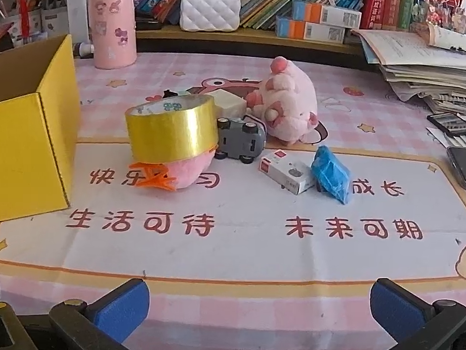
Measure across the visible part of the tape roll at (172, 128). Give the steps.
Actual span ≈ 8.0 cm
Edges: (129, 138), (216, 120)
Span in pixels = √((216 − 129)² + (138 − 120)²) = 89 px
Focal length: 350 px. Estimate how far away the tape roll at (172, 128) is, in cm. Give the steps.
Depth = focal length × actual span ÷ span in pixels = 350 × 8.0 ÷ 89 = 31.5 cm
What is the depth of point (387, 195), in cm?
36.7
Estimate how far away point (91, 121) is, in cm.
43.6
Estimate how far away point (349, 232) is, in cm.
31.6
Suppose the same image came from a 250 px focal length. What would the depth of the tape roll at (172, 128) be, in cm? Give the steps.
Depth = focal length × actual span ÷ span in pixels = 250 × 8.0 ÷ 89 = 22.5 cm
